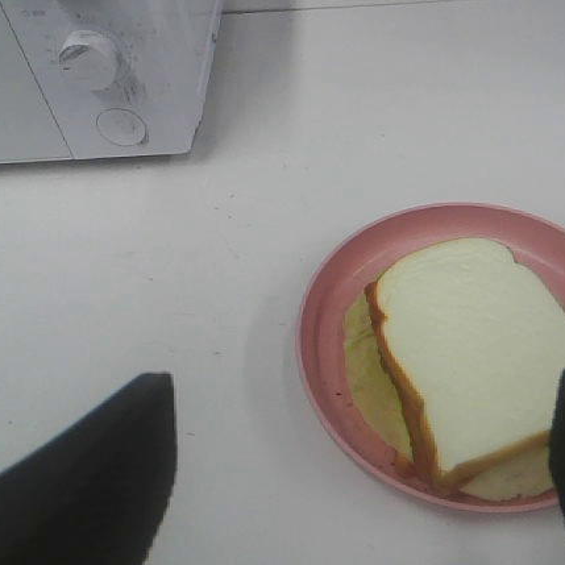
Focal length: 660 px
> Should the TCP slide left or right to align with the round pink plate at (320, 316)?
Left.
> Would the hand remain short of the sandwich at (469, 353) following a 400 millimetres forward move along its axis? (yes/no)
No.
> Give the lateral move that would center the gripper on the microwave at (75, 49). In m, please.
0.181 metres to the left.
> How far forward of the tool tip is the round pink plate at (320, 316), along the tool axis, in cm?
Around 27.0 centimetres.
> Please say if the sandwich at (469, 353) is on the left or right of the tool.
Right.
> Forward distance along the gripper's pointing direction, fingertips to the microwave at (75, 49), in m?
Around 0.353 metres.
